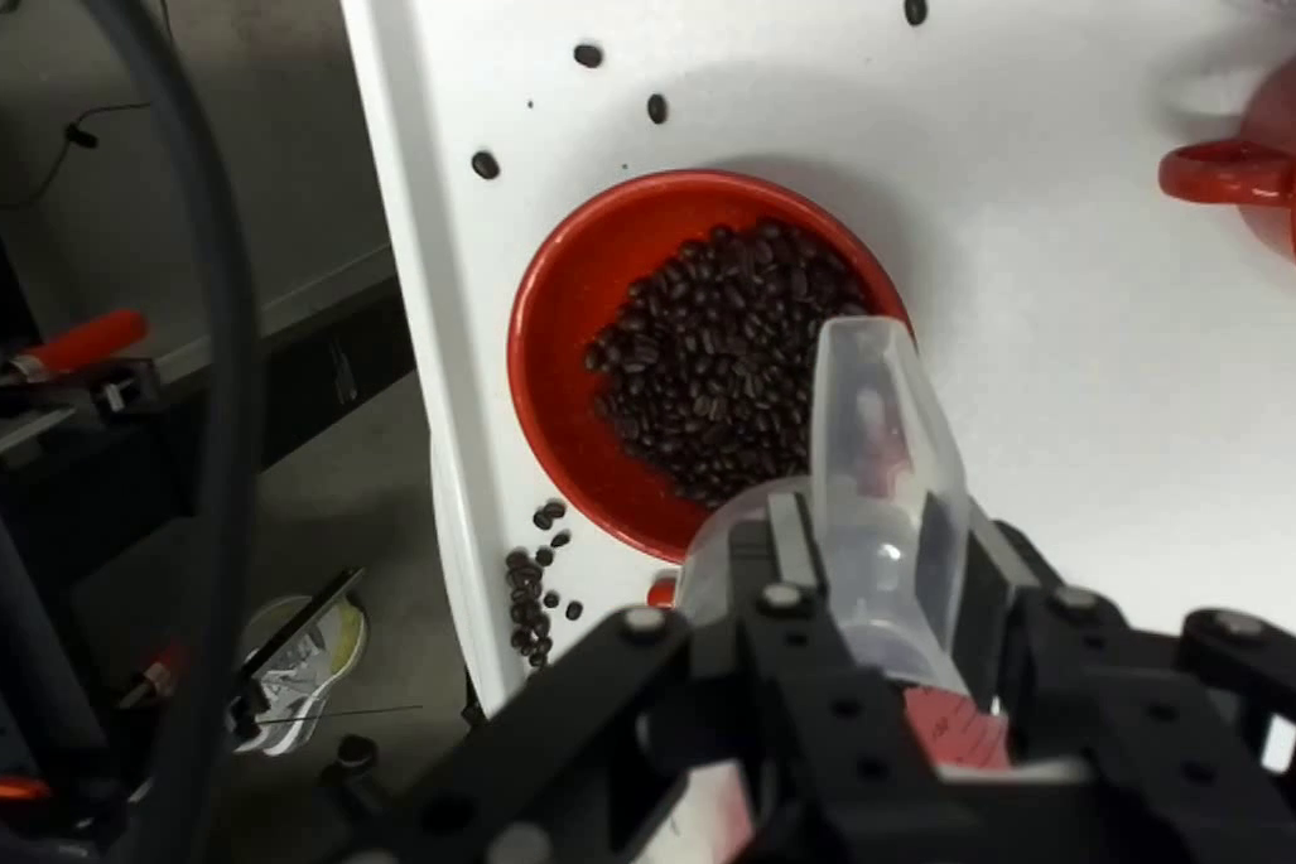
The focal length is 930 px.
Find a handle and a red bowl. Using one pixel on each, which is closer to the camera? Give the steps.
Handle: pixel (1231, 172), depth: about 27.7 cm
Red bowl: pixel (613, 241), depth: about 37.4 cm
Depths: 27.7 < 37.4
Answer: handle
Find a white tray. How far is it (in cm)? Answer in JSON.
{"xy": [1169, 401], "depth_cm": 37.3}
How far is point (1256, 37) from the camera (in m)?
0.317
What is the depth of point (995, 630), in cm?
13.2
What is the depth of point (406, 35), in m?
0.379
